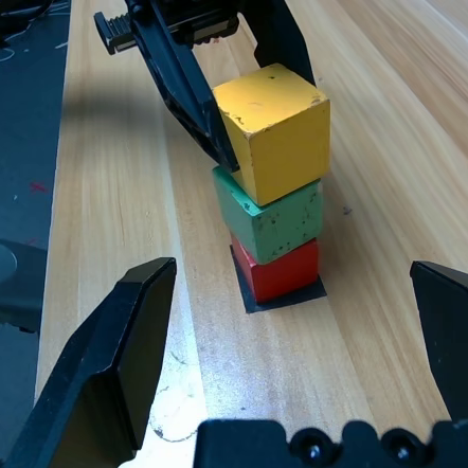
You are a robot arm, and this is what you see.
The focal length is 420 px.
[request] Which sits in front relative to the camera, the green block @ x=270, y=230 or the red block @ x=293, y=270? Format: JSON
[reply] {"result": "green block"}
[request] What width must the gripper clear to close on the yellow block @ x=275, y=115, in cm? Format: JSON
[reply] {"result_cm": 4.3}
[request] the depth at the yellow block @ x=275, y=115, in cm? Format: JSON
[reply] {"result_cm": 16.8}
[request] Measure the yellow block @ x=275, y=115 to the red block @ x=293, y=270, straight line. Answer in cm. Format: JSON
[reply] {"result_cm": 9.5}
